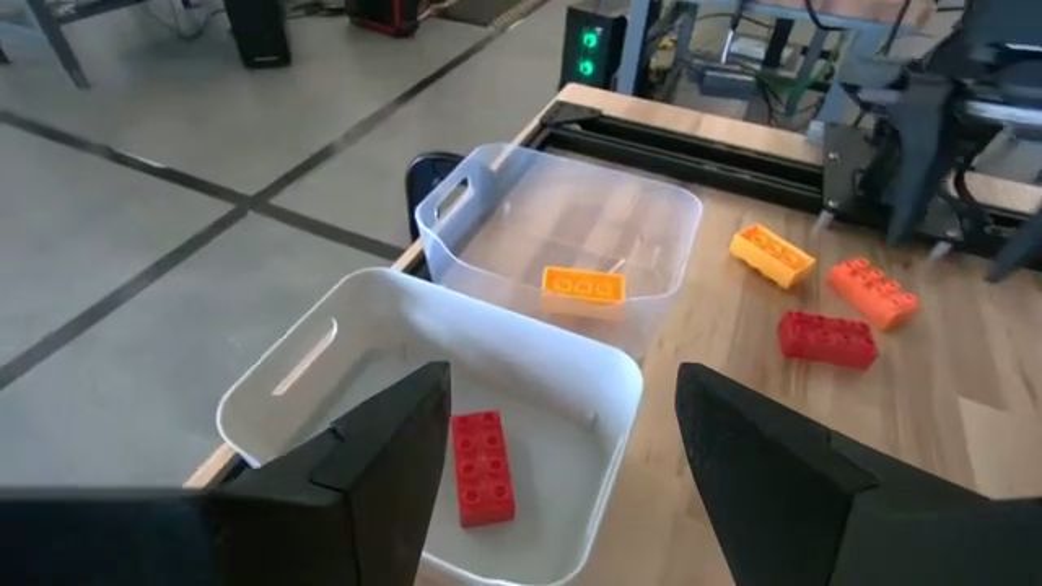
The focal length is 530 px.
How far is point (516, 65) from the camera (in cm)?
291.4
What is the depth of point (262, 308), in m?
1.559
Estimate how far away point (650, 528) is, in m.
0.304
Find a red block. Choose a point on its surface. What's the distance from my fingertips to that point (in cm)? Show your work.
Where the fingertips would meet: at (573, 390), depth ≈ 11.0 cm
Red block: at (482, 466), depth ≈ 30.1 cm
Ahead = object depth - fingertip depth = 30.1 - 11.0 = 19.1 cm
Right of the fingertips ≈ -3.4 cm
Down from the fingertips ≈ 7.7 cm
Total distance = √(ahead² + right² + down²) = √(19.1² + (-3.4)² + 7.7²) = 20.9 cm
